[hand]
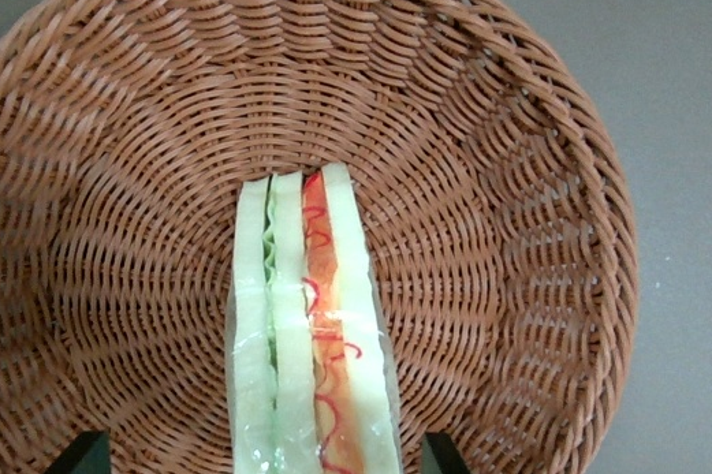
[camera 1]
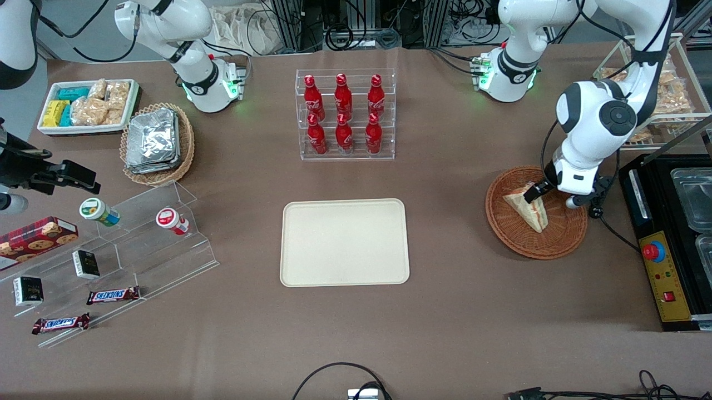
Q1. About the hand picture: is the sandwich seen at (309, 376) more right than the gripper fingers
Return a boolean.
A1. true

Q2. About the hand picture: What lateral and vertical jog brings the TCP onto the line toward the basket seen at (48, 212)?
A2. 4.3 in left, then 2.6 in up

